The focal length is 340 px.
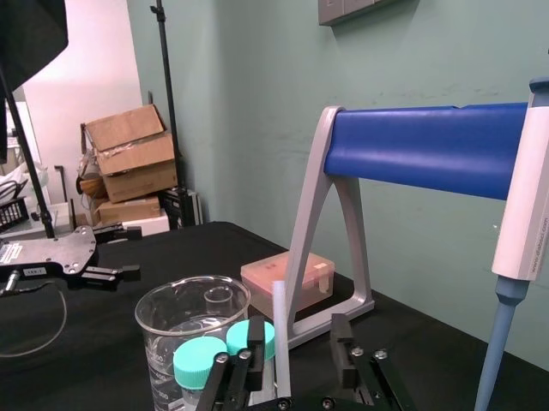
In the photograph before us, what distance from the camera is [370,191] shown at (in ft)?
2.75

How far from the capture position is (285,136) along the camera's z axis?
1105mm

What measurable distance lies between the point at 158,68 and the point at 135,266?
202.2cm

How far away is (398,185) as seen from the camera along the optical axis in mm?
767

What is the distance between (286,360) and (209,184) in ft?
5.32

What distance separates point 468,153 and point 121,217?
1788mm

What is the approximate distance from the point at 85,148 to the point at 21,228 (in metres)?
0.85

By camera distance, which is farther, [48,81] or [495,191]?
[48,81]

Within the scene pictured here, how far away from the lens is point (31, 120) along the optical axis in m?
2.26

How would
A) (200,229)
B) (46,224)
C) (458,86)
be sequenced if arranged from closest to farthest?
(458,86)
(200,229)
(46,224)

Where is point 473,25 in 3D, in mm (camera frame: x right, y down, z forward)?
(338, -322, 578)

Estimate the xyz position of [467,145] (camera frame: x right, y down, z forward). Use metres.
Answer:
(0.143, -0.050, 0.254)

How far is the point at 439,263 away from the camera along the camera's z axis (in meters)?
0.72

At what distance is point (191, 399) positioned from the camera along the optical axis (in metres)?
0.21

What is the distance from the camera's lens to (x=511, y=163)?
0.23 metres

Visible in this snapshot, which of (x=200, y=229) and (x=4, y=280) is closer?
(x=4, y=280)

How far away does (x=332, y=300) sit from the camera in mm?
506
